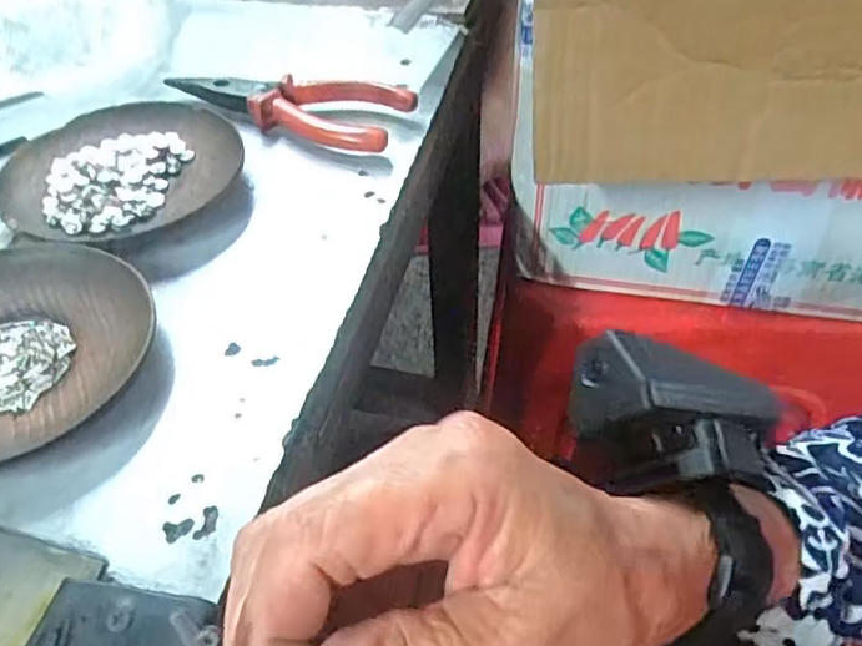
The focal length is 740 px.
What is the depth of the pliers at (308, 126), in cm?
41.0
